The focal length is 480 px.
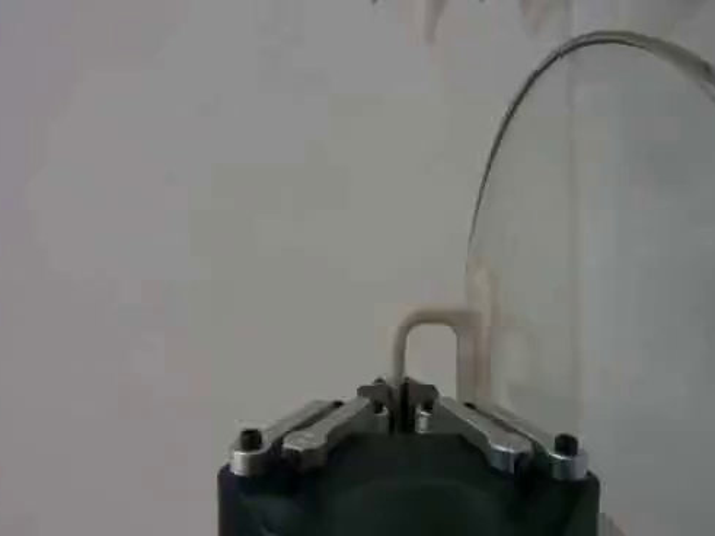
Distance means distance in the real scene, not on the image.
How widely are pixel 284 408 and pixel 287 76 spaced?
0.371 metres

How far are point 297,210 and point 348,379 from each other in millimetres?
198

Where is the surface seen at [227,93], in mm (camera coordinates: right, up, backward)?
(-142, 191, -532)

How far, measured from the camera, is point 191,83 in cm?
53.3

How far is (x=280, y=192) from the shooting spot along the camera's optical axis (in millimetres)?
536

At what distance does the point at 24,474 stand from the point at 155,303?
0.262 m

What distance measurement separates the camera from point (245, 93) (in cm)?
53.1

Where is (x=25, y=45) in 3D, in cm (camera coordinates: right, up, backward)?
(-37.1, 24.8, -54.5)

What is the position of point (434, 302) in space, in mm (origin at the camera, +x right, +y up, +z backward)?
(87, -38, -537)

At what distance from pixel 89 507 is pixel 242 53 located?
55.1 cm

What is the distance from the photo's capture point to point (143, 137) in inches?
21.26

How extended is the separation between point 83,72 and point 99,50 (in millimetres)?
30

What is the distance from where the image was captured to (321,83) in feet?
1.730

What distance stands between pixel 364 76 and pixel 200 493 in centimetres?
50.9

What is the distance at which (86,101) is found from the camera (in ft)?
1.780

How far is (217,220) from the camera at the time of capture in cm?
54.0

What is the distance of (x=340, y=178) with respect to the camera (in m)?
0.532

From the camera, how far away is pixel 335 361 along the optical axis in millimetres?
544
